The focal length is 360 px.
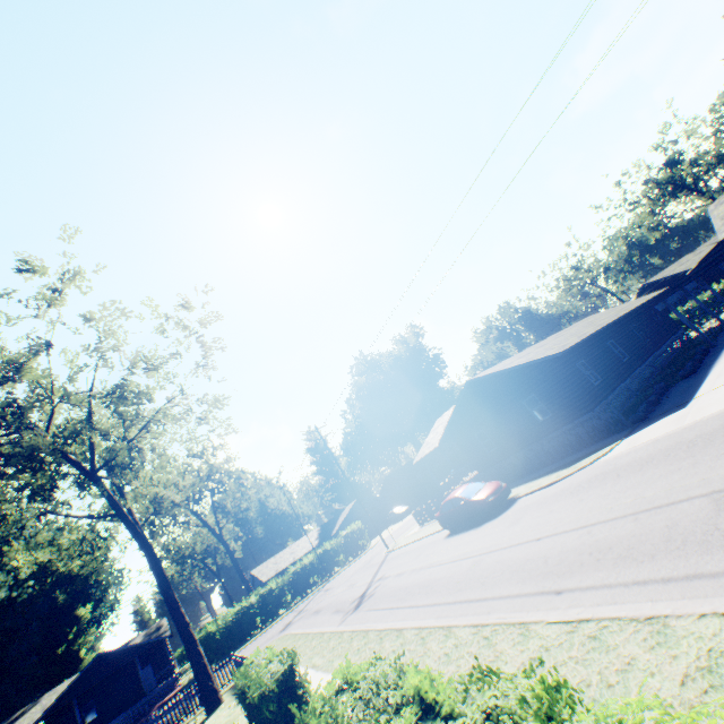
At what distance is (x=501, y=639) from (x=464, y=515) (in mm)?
12425

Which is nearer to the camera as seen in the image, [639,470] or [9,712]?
[639,470]

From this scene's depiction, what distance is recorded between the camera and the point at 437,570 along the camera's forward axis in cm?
1484

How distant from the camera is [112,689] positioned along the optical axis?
37.2 m

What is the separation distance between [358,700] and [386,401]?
7425 cm

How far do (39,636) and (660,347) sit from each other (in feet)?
272

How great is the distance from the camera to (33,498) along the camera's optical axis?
21.4m

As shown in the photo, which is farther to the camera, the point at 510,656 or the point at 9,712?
the point at 9,712

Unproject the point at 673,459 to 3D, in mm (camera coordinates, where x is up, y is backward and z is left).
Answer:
(-2688, -9945, -8562)

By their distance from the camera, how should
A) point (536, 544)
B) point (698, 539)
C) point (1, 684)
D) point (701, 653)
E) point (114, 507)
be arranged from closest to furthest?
1. point (701, 653)
2. point (698, 539)
3. point (536, 544)
4. point (114, 507)
5. point (1, 684)

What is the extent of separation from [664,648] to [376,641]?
9.23 metres

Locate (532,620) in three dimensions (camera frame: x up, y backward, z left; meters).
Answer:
(-5.00, -7.00, -3.29)

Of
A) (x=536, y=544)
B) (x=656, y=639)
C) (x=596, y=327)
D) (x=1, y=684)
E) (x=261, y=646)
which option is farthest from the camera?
(x=1, y=684)

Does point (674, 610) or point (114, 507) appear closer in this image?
point (674, 610)

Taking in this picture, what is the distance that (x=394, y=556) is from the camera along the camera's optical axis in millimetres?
25172

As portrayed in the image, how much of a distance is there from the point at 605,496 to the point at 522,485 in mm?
8760

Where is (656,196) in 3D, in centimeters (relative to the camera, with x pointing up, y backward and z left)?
(2375, -5188, -4223)

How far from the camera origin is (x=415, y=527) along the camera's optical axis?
30.8 metres

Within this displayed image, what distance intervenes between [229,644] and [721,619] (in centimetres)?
4031

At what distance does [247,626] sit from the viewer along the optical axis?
34469 millimetres

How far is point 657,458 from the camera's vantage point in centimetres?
1074

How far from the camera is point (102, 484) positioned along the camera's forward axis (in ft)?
58.6

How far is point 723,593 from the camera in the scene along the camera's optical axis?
4.93 meters
